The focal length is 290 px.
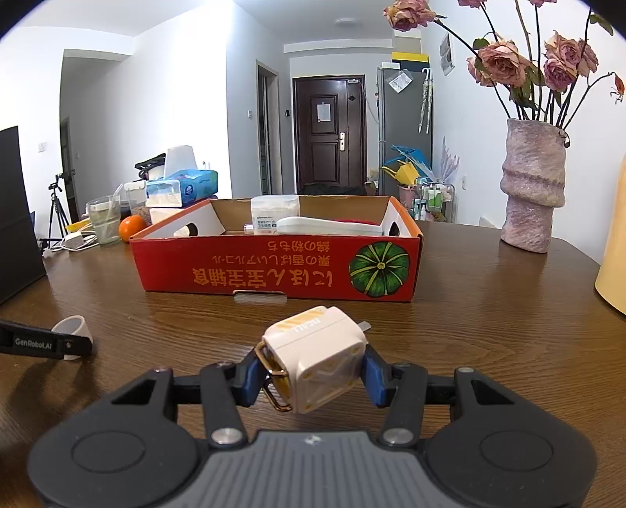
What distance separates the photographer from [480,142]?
128.4cm

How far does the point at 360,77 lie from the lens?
12.254ft

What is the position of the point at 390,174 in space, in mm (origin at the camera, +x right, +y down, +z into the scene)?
(734, -1044, 2612)

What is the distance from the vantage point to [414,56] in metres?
2.26

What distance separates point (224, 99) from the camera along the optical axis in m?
2.34

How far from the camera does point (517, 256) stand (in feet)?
1.36

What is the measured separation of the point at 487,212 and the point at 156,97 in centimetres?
332.7

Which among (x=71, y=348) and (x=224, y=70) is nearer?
(x=71, y=348)

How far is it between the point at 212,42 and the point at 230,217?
9.509 feet

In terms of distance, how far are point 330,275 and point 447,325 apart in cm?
12.4

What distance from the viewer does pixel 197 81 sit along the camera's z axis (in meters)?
2.27

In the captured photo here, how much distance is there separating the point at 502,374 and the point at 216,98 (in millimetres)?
3074

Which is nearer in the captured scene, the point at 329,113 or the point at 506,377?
the point at 506,377

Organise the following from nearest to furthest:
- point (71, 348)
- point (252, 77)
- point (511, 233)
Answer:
1. point (71, 348)
2. point (511, 233)
3. point (252, 77)

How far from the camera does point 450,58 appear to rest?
58.24 inches

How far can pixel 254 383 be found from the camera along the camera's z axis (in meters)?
0.10

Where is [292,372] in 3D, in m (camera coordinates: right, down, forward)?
(-0.009, 0.034, 0.108)

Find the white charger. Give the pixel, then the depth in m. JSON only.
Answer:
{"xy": [315, 358], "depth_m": 0.110}

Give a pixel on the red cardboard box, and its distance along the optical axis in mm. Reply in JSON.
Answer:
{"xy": [274, 270], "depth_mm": 290}
